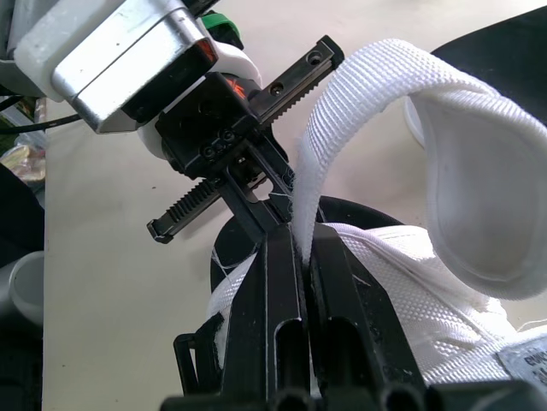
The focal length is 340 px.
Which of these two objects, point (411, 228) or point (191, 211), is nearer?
point (411, 228)

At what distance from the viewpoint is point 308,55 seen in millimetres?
141

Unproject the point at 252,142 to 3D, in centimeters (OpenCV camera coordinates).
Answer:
(-1.0, -2.7, 14.2)

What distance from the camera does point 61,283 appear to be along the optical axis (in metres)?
0.214

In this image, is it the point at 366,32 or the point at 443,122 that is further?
the point at 366,32

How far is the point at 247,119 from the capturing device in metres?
0.130

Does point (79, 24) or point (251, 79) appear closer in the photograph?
point (79, 24)

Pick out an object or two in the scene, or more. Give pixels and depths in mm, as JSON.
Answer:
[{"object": "white strap", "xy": [359, 95], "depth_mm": 65}]

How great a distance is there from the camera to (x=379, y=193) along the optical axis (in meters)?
0.196

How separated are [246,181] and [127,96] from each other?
7.4 centimetres

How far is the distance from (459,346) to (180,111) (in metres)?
0.125

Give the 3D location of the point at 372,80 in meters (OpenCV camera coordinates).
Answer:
(0.018, -0.024, 0.064)

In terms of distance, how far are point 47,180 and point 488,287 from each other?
30.4 cm

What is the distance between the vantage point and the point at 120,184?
248mm

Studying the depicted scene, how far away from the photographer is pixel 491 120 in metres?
0.066

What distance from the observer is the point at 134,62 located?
3.27 inches

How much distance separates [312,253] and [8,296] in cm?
35.4

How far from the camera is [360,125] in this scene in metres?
0.064
